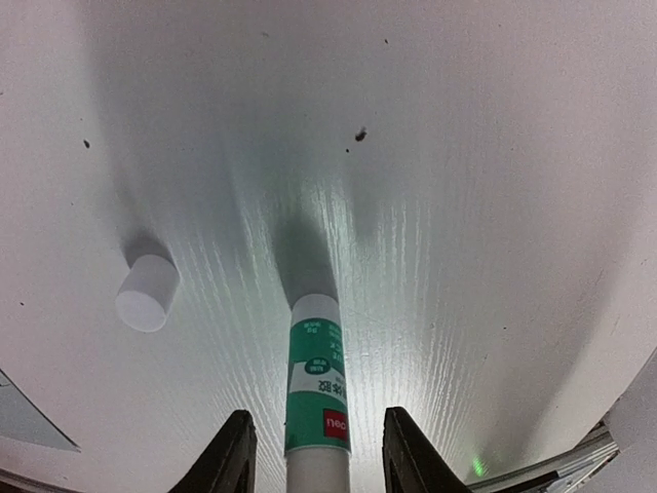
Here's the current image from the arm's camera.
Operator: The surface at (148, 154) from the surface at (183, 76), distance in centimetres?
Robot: 2.7
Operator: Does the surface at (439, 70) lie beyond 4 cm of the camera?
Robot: yes
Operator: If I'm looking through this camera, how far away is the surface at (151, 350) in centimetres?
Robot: 14.8
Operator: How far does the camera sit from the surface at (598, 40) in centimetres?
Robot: 8.2
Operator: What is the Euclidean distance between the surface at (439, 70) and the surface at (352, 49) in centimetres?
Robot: 2.7
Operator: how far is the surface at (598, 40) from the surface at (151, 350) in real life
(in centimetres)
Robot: 22.5
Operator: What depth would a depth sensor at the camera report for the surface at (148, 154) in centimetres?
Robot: 9.9
